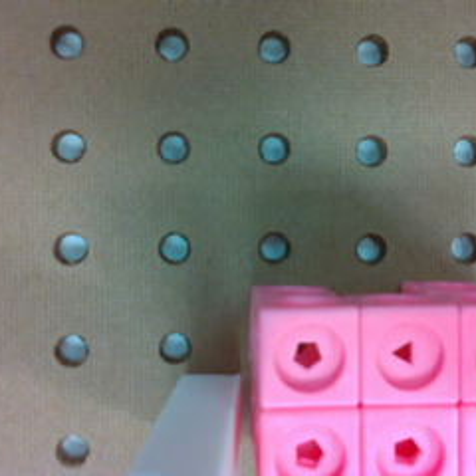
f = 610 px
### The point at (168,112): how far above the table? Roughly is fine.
0 centimetres

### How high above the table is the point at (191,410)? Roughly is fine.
2 centimetres

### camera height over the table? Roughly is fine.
15 centimetres

